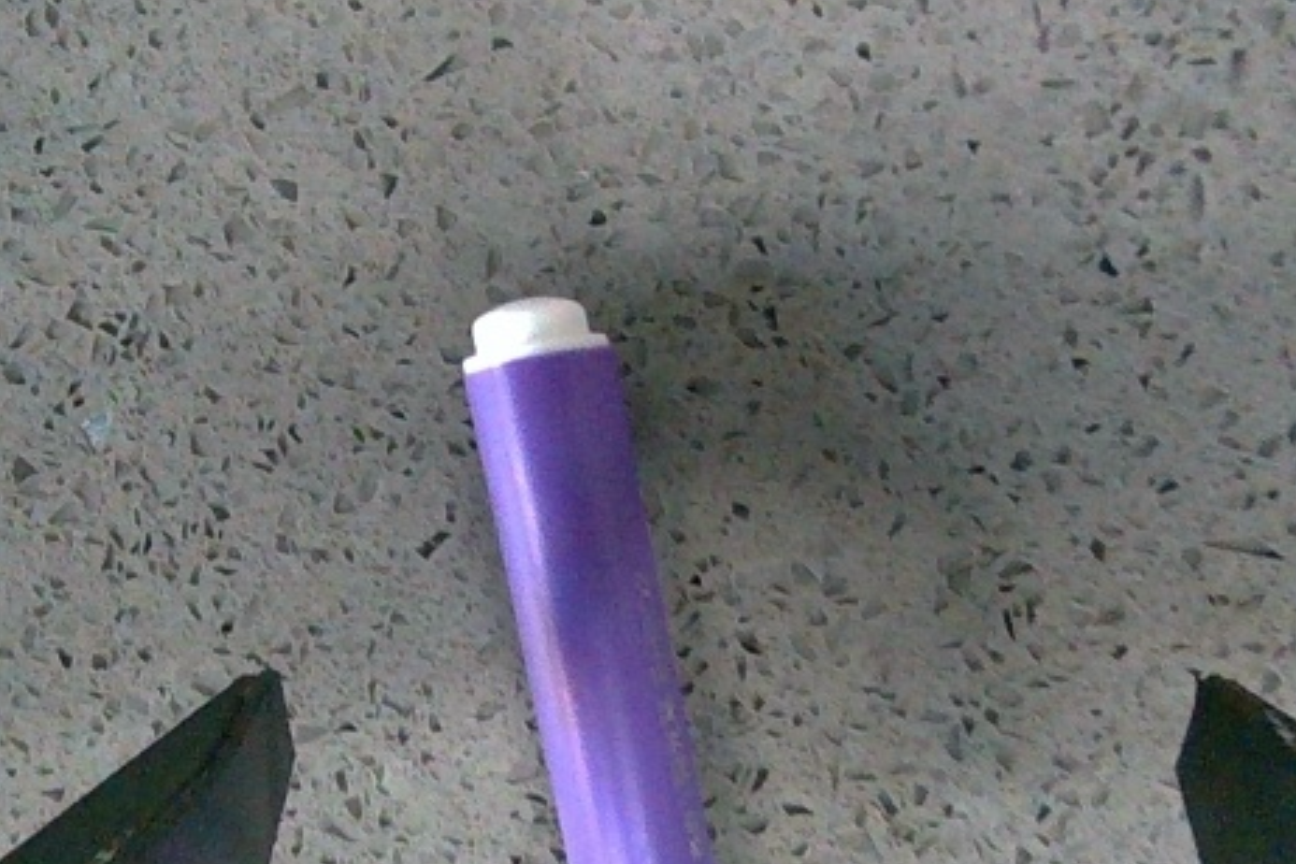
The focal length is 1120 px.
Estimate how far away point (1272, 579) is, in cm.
12.2
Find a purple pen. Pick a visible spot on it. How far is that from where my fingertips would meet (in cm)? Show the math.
Where the fingertips would meet: at (720, 720), depth ~ 10.2 cm
Purple pen: at (545, 382), depth ~ 11.3 cm
Ahead = object depth - fingertip depth = 11.3 - 10.2 = 1.1 cm
Right of the fingertips ~ -1.7 cm
Down from the fingertips ~ -3.2 cm
Straight-line distance = sqrt(ahead**2 + right**2 + down**2) = sqrt(1.1**2 + (-1.7)**2 + (-3.2)**2) = 3.8 cm
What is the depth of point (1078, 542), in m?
0.12
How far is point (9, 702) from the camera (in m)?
0.13
